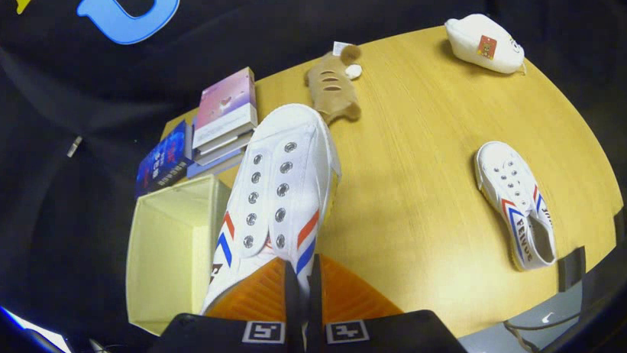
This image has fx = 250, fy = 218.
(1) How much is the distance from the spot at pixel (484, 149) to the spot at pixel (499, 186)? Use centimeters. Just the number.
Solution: 7.3
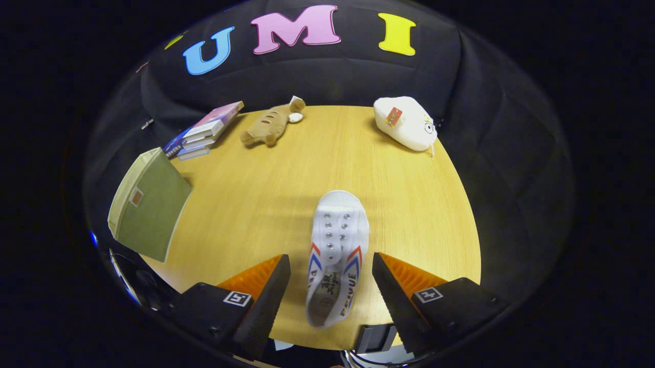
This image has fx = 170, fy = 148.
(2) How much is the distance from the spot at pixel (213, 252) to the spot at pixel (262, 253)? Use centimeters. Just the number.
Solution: 11.3
